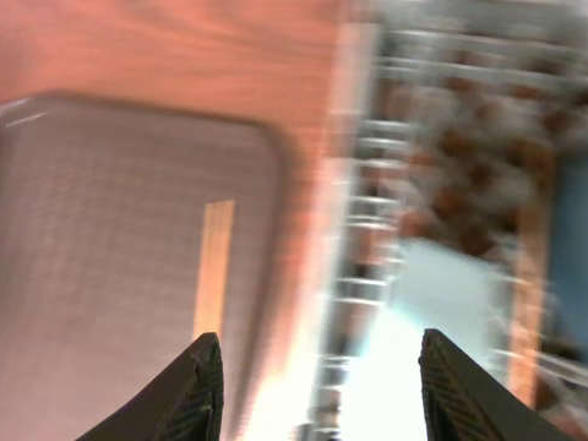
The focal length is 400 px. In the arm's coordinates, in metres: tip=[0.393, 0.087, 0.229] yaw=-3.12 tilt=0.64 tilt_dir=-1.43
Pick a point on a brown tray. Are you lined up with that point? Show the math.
Brown tray: at (70, 310)
Spot straight below the gripper: (354, 321)
Gap right in the image ≈ -0.248 m
Gap up in the image ≈ 0.006 m
Image right, in the arm's axes = (cos(yaw), sin(yaw)) = (cos(-3.12), sin(-3.12)) = (-1.000, -0.022)
Image up, in the arm's axes = (-sin(yaw), cos(yaw)) = (0.022, -1.000)
Move = gap right × image right + gap up × image up = -0.248 × (-1.000, -0.022) + 0.006 × (0.022, -1.000) = (0.248, -0.001) m
Goal = tip + move = (0.393, 0.087) + (0.248, -0.001) = (0.641, 0.086) m
Distance to move = √(0.248² + (-0.001)²) = 0.248 m
Lined up (within 0.02 m)? 0.248 ≥ 0.02, so no
